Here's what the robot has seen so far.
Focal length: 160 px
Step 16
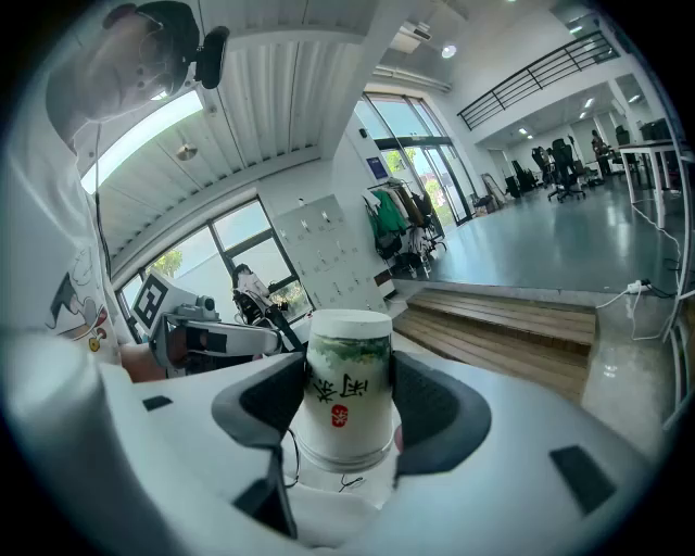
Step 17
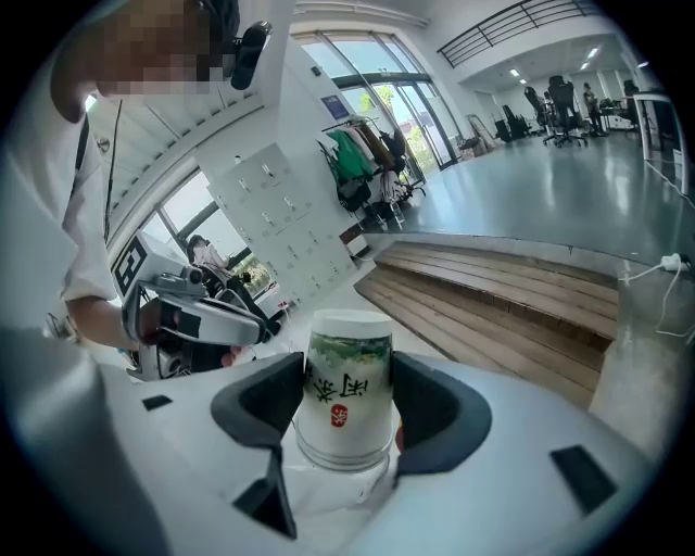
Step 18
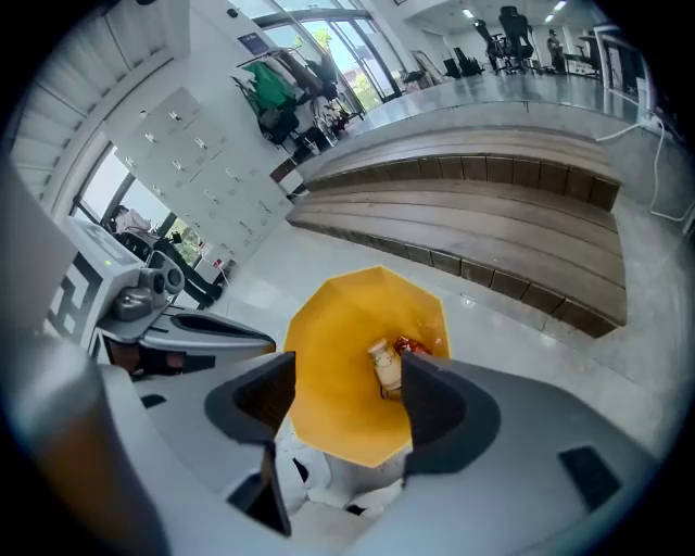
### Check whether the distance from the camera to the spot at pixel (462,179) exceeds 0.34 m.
yes

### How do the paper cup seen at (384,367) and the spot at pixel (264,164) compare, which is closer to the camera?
the paper cup seen at (384,367)

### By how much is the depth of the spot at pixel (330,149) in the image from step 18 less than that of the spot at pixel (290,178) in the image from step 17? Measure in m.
0.38 m

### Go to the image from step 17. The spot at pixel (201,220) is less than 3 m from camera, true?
yes

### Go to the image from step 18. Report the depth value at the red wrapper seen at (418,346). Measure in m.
~0.36 m

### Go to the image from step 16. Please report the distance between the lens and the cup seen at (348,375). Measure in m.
~0.08 m

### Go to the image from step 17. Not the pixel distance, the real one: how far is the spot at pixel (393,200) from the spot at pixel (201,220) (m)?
~2.72 m

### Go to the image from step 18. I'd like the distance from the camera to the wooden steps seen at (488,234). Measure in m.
~0.33 m

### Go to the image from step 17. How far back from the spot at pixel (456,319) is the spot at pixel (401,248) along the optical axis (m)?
~0.81 m

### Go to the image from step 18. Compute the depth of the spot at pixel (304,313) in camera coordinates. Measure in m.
~0.26 m

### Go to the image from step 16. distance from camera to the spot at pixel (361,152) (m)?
~2.73 m

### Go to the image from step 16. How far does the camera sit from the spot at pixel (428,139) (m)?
~3.72 m

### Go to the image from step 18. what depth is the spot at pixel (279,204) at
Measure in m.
~1.69 m

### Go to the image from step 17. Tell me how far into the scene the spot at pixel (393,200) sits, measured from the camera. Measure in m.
~1.82 m

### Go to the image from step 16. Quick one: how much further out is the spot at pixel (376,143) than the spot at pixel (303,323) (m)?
~0.68 m

